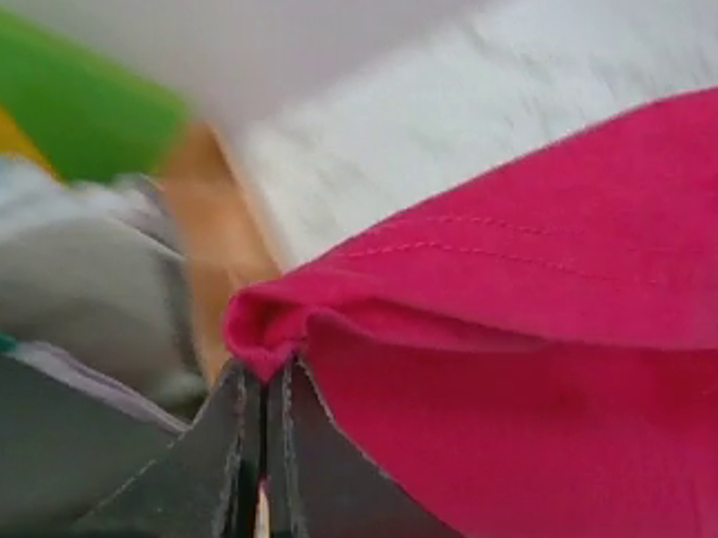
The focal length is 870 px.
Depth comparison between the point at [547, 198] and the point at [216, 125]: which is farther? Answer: point at [216, 125]
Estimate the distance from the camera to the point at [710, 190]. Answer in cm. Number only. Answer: 23.1
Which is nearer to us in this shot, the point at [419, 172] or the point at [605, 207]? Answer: point at [605, 207]
